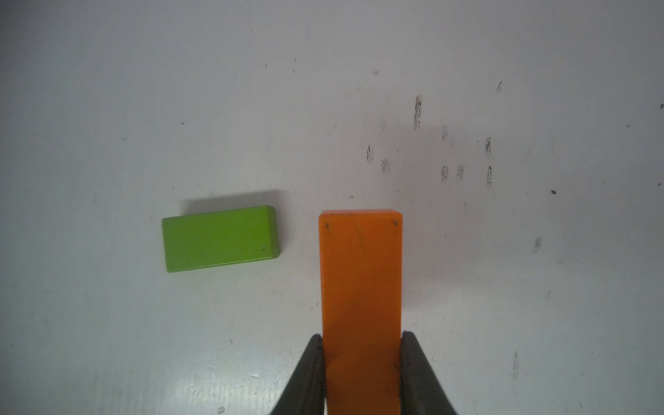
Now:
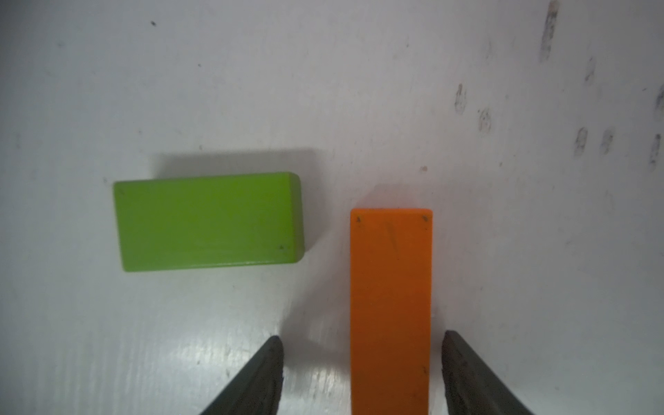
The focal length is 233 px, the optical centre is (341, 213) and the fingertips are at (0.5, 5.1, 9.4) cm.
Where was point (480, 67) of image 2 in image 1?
[380, 135]
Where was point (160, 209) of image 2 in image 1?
[189, 232]
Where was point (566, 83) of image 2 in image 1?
[431, 141]
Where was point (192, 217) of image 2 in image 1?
[209, 235]
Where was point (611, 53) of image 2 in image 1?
[455, 123]
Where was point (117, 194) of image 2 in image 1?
[163, 226]
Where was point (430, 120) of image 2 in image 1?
[352, 167]
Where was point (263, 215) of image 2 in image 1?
[252, 231]
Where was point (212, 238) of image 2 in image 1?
[222, 247]
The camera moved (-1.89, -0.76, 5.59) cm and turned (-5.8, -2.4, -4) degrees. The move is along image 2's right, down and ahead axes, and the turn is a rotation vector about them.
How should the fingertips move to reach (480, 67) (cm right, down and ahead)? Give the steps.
In image 1: (380, 135)
Lens distortion: small
Corrected for the turn = (380, 135) rotated by (5.8, 2.4, 4) degrees = (398, 110)
Parallax in x = 398 − 480 = -82 px
Pixels from centre = 398 − 341 = 57 px
Depth = (focal length × move right − pixels from centre × move ahead) / parallax = (233 × (-1.89) − 57 × 5.59) / (-82) = (-440.37 − 318.63) / (-82) = -759 / (-82) = 9.3 cm
Right of the camera ≈ 5.5 cm
Down from the camera ≈ -5.4 cm
From the fingertips = (right, down, depth) − fingertips = (5.5, -5.4, 9.3) − (0.5, 5.1, 9.4) = (5.0, -10.5, -0.1) cm
Is that point where the fingertips would close? no
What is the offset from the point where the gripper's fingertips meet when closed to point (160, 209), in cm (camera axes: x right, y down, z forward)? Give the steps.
In image 1: (189, 232)
Lens distortion: small
Corrected for the turn = (189, 232) rotated by (5.8, 2.4, 4) degrees = (203, 198)
Parallax in x = 203 − 160 = 43 px
Pixels from centre = 203 − 341 = -138 px
Depth = (focal length × move right − pixels from centre × move ahead) / parallax = (233 × (-1.89) − (-138) × 5.59) / 43 = (-440.37 − (-771.42)) / 43 = 331.05 / 43 = 7.7 cm
Right of the camera = (x − centre x) × depth / focal length = (160 − 341) × 7.7 / 233 = -6.0 cm
Down from the camera = (y − centre y) × depth / focal length = (209 − 213) × 7.7 / 233 = -0.1 cm
From the fingertips = (right, down, depth) − fingertips = (-6.0, -0.1, 7.7) − (0.5, 5.1, 9.4) = (-6.5, -5.2, -1.7) cm
Is that point where the fingertips would close? no
